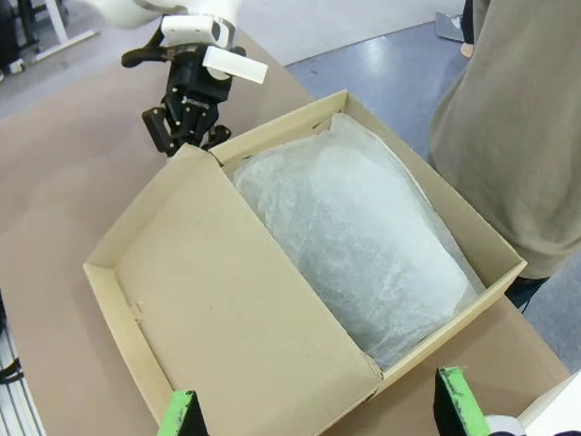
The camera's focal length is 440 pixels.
1. Range to the surface at (83,225) in millimetres? Digits only.
635
2. Depth difference? the surface at (129,122) vs. the surface at (570,182). In millimetres, please. Digits only.
333
3. Please determine how far apart the surface at (570,182) and the surface at (486,139) are. In millimetres, please. Digits only.
116
4. Can you measure the surface at (373,230) to the surface at (129,122) in millimetres? Digits only.
513
5. Now determine: the surface at (545,207) or the surface at (82,318), which is farther from the camera?
surface at (82,318)
6. Distance of the surface at (486,139) from the lens in millimetres? Digits only.
490
7. From the camera, how far is the surface at (373,230) in millimetres? Digits only.
448
